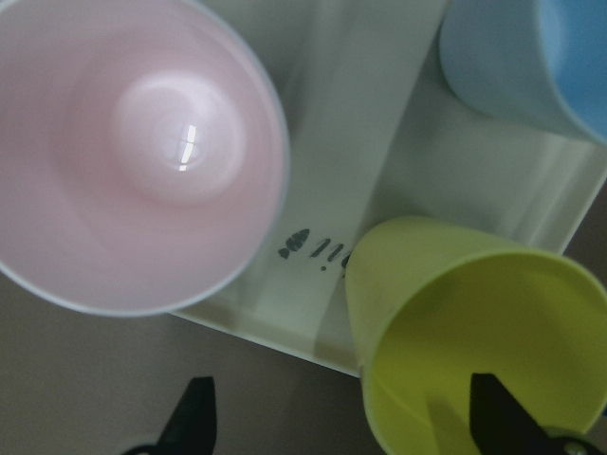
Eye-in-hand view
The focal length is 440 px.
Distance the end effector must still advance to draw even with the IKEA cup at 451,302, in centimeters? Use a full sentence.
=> The forward distance from the fingertips along the gripper's axis to the IKEA cup at 451,302 is 4.3 centimeters.
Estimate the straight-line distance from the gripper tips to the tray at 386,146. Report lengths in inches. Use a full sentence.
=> The straight-line distance between the gripper tips and the tray at 386,146 is 3.9 inches.
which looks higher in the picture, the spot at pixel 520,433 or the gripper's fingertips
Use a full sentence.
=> In the picture, the gripper's fingertips appear higher than the spot at pixel 520,433.
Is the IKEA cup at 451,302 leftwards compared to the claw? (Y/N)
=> N
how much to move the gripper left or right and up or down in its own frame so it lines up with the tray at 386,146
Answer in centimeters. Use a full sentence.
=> The alignment correction needed for the tray at 386,146 in gripper coordinates is 2.2 centimeters to the right and 8.9 centimeters up.
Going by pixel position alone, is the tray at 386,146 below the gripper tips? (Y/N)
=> N.
